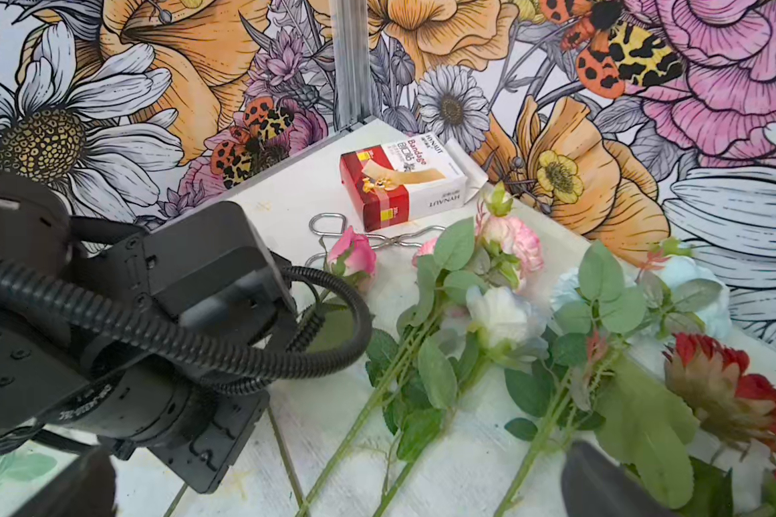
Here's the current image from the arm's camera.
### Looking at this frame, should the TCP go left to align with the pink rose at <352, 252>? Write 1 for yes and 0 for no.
0

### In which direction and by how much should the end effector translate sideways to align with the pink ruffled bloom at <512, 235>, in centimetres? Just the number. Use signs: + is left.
-16.6

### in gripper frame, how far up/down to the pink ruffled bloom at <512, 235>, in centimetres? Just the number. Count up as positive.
-12.6

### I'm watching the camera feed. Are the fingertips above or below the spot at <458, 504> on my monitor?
above

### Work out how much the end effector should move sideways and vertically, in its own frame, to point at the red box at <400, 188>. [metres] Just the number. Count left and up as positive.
(-0.072, -0.132)

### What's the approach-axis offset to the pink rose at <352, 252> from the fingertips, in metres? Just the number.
0.323

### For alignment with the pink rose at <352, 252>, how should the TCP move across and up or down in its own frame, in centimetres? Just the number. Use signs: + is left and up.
(-1.4, -15.4)

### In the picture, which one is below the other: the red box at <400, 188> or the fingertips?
the fingertips

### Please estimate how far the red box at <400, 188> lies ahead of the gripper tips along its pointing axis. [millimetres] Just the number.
421

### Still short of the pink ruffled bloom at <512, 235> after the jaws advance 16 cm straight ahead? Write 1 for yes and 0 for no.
1

